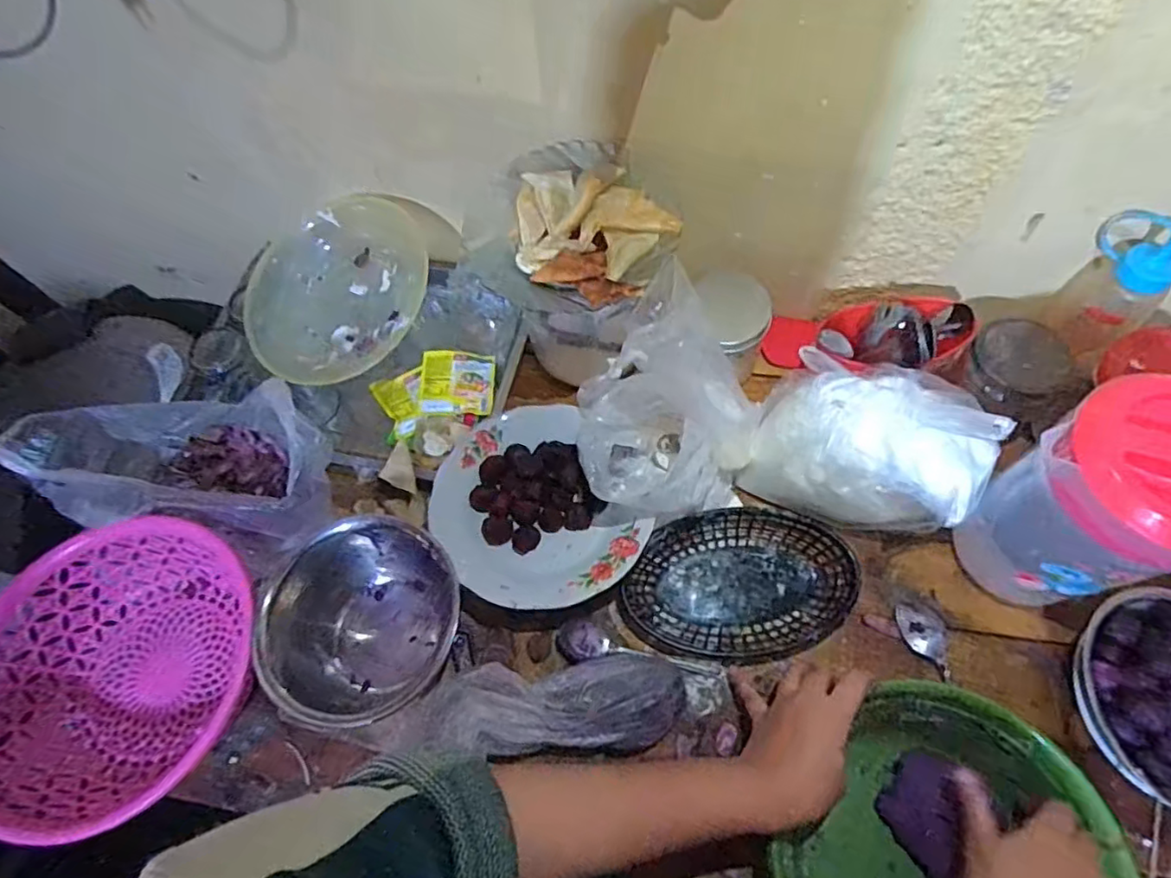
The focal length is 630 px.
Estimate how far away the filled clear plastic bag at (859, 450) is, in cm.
57.7
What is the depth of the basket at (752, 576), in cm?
60.8
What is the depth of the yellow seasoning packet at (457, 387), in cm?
74.2
